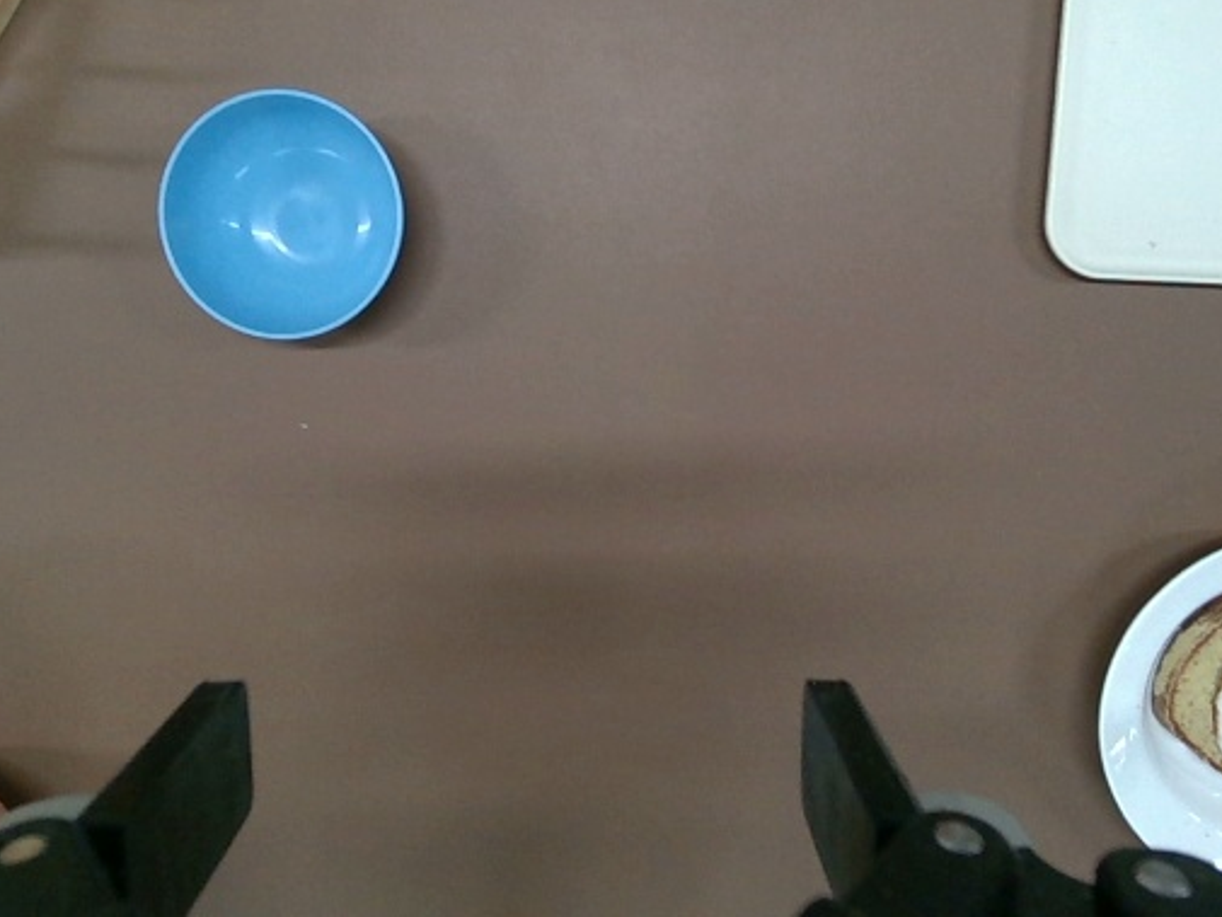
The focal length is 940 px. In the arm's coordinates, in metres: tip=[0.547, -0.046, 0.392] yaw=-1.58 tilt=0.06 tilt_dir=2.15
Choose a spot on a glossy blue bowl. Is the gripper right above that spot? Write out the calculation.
Glossy blue bowl: pixel (281, 202)
Spot straight below the gripper: (606, 370)
Offset right in the image ≈ -0.189 m
Offset up in the image ≈ 0.102 m
Image right, in the arm's axes = (cos(yaw), sin(yaw)) = (cos(-1.58), sin(-1.58)) = (-0.009, -1.000)
Image up, in the arm's axes = (-sin(yaw), cos(yaw)) = (1.000, -0.009)
Move = offset right × image right + offset up × image up = -0.189 × (-0.009, -1.000) + 0.102 × (1.000, -0.009) = (0.104, 0.188) m
Goal = tip + move = (0.547, -0.046) + (0.104, 0.188) = (0.651, 0.142) m
Length of the move = √(0.104² + 0.188²) = 0.215 m
Lined up (within 0.02 m)? 0.215 ≥ 0.02, so no
